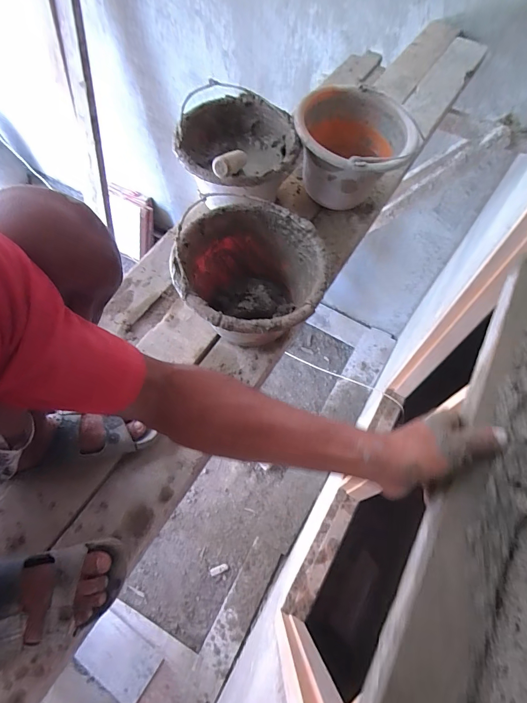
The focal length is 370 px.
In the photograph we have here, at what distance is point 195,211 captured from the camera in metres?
0.63

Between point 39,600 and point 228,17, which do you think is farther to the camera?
point 228,17

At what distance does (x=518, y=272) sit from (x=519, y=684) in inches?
16.87

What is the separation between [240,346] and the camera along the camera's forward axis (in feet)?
2.27

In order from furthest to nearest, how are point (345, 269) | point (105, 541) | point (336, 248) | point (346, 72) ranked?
point (345, 269) → point (346, 72) → point (336, 248) → point (105, 541)

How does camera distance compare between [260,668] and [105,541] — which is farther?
[260,668]

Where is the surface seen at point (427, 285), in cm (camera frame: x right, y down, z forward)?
(108.0, -43.3, 241.1)

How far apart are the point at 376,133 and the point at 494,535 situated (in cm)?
88.1

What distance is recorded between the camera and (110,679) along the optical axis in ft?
6.46

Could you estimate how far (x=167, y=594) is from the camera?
2.22 meters

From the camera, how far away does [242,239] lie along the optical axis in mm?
678

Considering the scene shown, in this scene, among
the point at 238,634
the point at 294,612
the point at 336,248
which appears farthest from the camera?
the point at 238,634

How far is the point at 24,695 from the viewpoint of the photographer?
1.527 feet

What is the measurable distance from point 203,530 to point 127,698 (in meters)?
0.86

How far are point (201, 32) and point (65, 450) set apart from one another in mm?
2657

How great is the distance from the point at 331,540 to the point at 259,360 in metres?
1.20

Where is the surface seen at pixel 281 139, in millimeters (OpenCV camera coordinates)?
(39, -466, 803)

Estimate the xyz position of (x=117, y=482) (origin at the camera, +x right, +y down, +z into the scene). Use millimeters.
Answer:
(-234, 210, 586)

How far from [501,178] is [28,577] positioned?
2.13m

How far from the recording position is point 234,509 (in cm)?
244.1

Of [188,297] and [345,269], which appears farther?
[345,269]

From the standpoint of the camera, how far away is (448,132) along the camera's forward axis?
128.5 cm

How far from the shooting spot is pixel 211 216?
2.118ft
